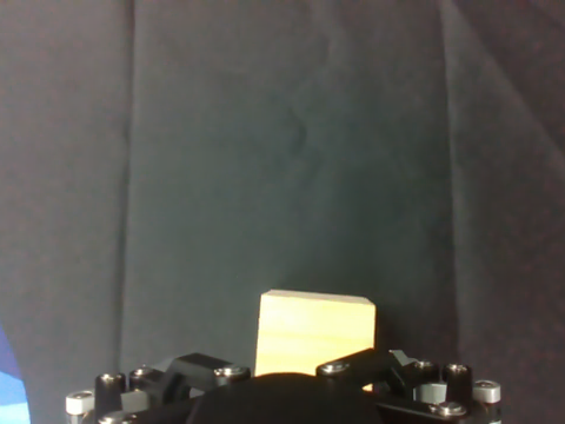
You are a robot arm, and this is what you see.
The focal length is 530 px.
The range from the camera to the spot at pixel <443, 340> is 0.335 m.
Judging by eye, the spot at pixel <498, 178> is 0.343 m from the camera.
Straight-line distance, the spot at pixel <349, 263> to the spot at pixel <443, 340>: 0.076 m.
Taking depth into account, the spot at pixel <296, 33> and the spot at pixel <498, 178> are 0.166 m apart.
The distance between the camera and the spot at pixel <22, 80> comes out to 0.370 m.
Looking through the camera, the spot at pixel <349, 263> is about 0.344 m away.
The spot at pixel <296, 33> lies at roughly 0.362 m from the camera.
